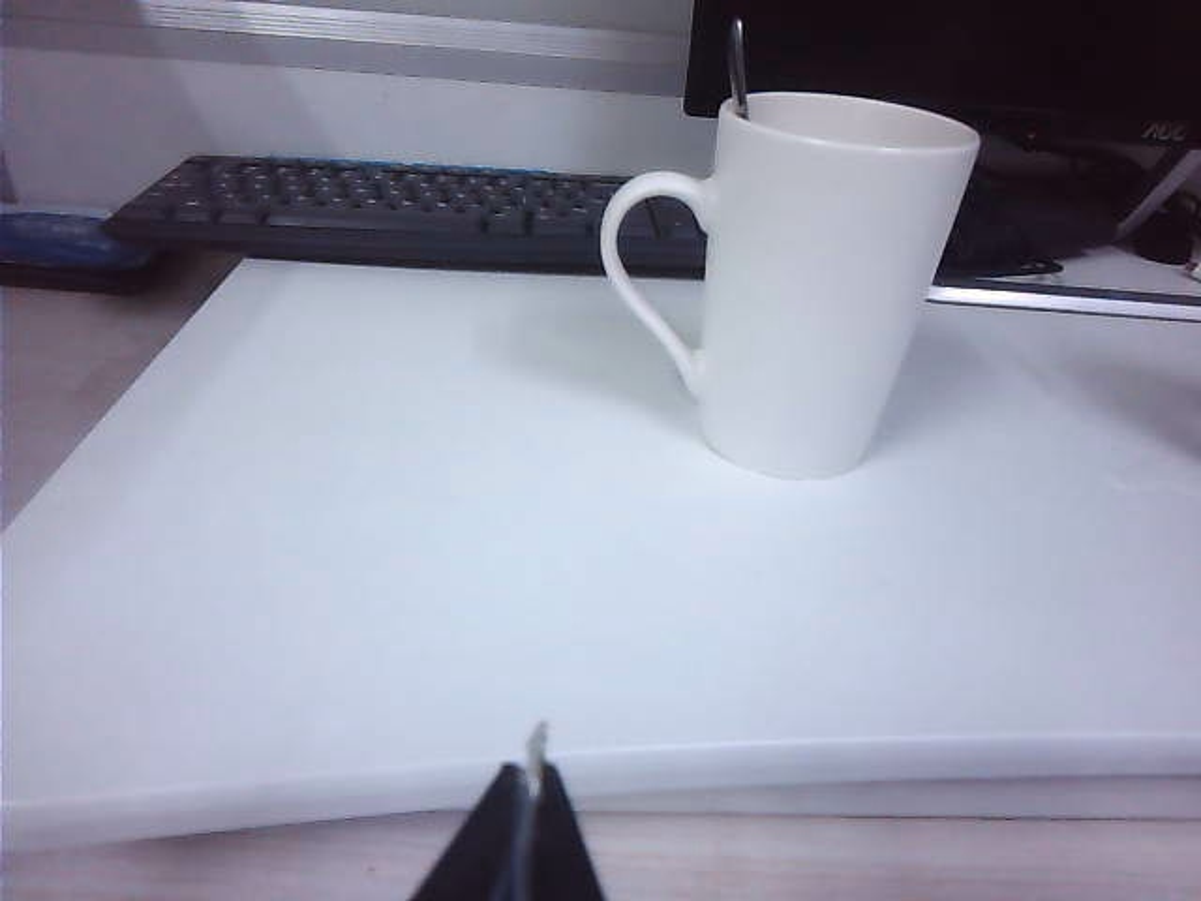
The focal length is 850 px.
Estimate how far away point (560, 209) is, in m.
0.496
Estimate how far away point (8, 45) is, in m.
0.522
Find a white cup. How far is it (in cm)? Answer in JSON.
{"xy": [826, 282], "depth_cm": 27.6}
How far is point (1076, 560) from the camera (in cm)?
29.5
